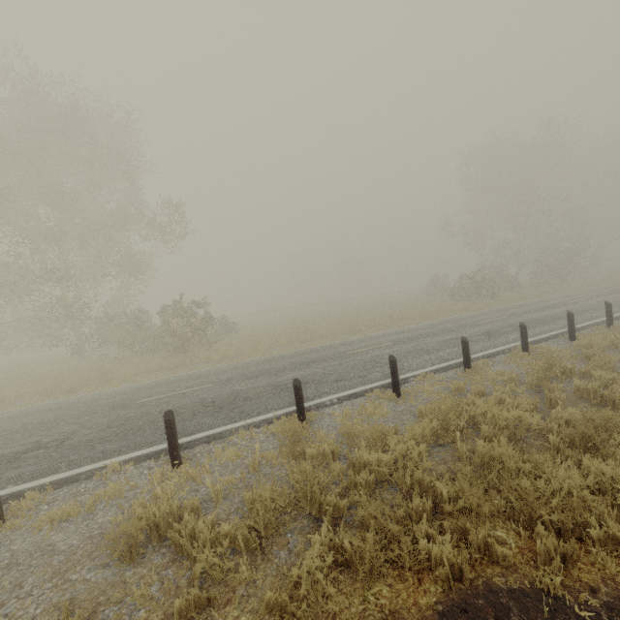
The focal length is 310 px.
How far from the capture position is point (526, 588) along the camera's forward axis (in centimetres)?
300

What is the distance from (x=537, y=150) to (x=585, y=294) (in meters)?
20.9

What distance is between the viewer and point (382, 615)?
2922 mm

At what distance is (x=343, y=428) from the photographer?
5609 mm

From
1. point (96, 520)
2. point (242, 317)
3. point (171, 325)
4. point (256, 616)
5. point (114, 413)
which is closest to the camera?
point (256, 616)

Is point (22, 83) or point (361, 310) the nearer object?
point (22, 83)

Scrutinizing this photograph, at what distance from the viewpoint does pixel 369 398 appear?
24.6 feet

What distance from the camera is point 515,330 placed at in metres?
12.6

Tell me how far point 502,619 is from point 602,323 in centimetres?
1431

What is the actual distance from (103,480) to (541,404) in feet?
28.2

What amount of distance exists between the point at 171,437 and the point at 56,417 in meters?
5.92

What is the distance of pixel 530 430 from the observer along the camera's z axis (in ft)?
16.9

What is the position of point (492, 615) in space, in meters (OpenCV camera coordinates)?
(1.65, 2.77, 2.81)

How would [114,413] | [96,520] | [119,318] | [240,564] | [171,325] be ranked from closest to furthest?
1. [240,564]
2. [96,520]
3. [114,413]
4. [171,325]
5. [119,318]

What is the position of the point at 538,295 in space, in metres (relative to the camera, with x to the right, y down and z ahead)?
(18.71, -1.15, 25.42)

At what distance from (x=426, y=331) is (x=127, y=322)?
17.1 meters

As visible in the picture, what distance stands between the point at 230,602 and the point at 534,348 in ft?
35.7

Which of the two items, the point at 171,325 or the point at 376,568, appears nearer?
the point at 376,568

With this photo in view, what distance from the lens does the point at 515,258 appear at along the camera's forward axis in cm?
3434

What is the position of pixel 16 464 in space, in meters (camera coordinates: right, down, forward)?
(-5.95, 3.13, 6.29)

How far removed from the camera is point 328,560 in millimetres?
3133

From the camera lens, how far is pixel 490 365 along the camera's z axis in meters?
9.26

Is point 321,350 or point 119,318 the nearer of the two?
point 321,350
